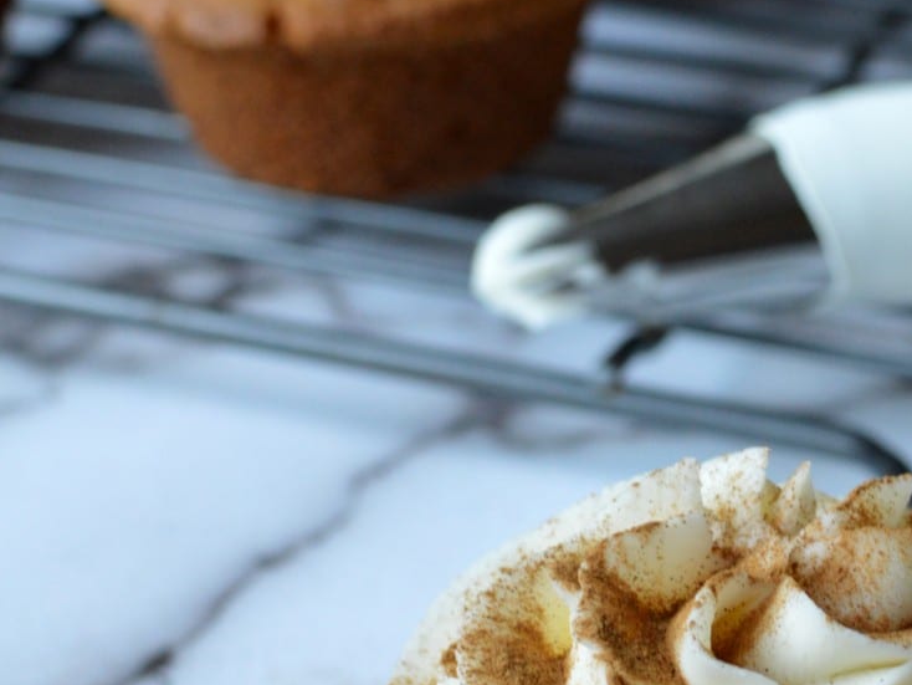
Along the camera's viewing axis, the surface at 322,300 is 0.453 m out.
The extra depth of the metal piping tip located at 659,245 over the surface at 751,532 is 0.090 m.
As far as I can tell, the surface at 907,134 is 0.417 m from the camera.
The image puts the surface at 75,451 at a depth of 0.422 m.
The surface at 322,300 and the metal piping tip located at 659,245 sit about 0.058 m from each other.
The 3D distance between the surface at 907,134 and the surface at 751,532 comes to 0.105 m.
